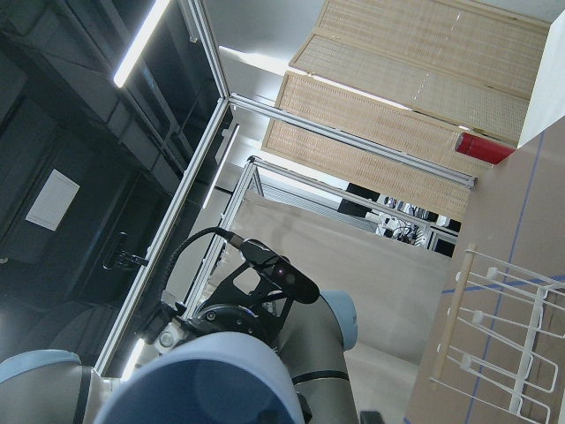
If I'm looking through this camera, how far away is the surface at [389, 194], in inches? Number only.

73.3

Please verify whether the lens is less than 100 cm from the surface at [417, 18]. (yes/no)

No

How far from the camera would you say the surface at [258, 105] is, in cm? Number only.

144.1

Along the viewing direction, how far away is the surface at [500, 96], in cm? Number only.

198.2

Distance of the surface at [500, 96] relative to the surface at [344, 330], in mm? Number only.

1932

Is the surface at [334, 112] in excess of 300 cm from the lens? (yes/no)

No

